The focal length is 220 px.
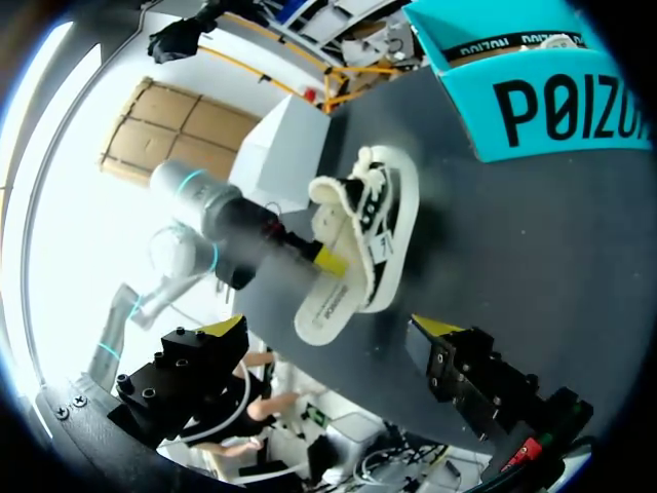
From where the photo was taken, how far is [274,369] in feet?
5.60

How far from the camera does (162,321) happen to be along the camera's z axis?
118.6cm

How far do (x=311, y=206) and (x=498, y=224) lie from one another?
39.9 cm

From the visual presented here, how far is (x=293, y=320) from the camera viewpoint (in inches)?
17.98

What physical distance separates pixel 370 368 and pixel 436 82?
527 millimetres

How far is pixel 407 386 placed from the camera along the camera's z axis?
233 millimetres

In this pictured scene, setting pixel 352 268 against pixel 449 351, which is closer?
pixel 449 351

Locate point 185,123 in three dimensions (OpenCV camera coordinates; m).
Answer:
(-1.041, -0.875, 1.150)

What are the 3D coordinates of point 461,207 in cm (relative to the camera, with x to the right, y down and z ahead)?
(17.5, -4.7, 24.5)

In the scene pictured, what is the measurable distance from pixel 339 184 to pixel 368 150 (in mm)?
89

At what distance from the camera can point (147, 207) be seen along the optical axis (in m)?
1.12

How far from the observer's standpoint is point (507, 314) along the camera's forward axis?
16.9cm

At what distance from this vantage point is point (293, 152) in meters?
0.49

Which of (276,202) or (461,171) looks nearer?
(461,171)

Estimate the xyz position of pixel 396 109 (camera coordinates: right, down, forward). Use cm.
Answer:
(14.1, -27.7, 37.1)

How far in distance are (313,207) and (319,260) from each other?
0.930 ft

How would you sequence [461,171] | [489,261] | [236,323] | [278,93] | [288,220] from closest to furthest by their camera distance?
[236,323], [489,261], [461,171], [288,220], [278,93]

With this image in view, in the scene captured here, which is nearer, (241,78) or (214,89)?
(214,89)

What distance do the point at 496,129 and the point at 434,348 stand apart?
0.791 feet

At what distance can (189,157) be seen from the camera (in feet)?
3.94

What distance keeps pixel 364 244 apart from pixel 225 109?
173.9 centimetres

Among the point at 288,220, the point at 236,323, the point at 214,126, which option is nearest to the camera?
the point at 236,323

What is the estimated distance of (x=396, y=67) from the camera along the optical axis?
4.040 ft
